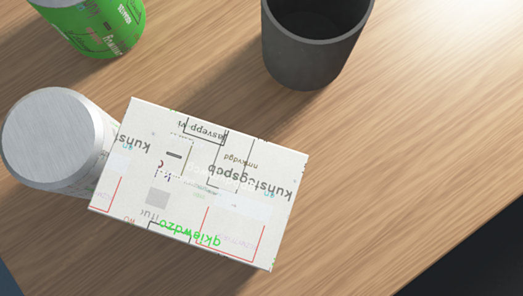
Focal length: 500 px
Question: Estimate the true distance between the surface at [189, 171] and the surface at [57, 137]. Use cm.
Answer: 10.0 cm.

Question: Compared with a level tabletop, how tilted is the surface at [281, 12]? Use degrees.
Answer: 89 degrees.

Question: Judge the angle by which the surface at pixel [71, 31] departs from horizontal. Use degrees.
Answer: 90 degrees.

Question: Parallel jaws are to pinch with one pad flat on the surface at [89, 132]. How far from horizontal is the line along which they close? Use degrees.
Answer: 90 degrees.

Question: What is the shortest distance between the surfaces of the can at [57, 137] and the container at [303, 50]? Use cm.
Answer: 12.7 cm.

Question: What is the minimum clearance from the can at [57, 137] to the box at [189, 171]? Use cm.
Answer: 2.0 cm.

